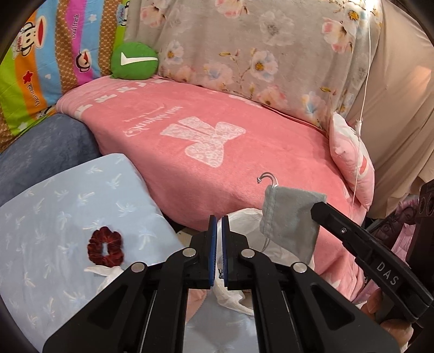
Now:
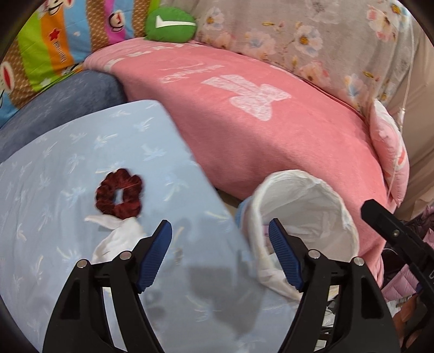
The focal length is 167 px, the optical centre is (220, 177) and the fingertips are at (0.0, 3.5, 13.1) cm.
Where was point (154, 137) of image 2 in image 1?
[125, 193]
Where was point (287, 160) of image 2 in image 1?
[238, 200]
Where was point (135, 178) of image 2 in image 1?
[115, 234]
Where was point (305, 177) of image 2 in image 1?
[255, 213]
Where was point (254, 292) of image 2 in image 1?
[215, 312]
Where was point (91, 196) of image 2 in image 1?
[83, 250]
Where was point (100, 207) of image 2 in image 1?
[92, 260]
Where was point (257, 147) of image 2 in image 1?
[211, 192]
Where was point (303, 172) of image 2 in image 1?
[253, 209]
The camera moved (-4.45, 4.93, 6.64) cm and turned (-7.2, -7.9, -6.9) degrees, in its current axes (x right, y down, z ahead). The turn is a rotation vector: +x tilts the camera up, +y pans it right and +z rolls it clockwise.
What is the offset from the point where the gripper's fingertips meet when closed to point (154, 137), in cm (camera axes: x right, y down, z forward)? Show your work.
Match in image 1: (125, 193)
Lens distortion: too large to triangulate
Depth ~ 30.9 cm
Right of the camera ~ -13.2 cm
Down from the camera ~ -8.1 cm
Offset = (right, down, depth) - fingertips = (-13.2, -8.1, 30.9) - (0.0, 3.5, 13.1) = (-13.2, -11.6, 17.8) cm
Between the fingers? no
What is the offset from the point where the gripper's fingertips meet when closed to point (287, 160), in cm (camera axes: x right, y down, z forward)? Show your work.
Match in image 1: (238, 200)
Lens distortion: too large to triangulate
Depth ~ 32.6 cm
Right of the camera ~ 13.8 cm
Down from the camera ~ -3.5 cm
Offset = (right, down, depth) - fingertips = (13.8, -3.5, 32.6) - (0.0, 3.5, 13.1) = (13.8, -7.0, 19.5) cm
Between the fingers? no
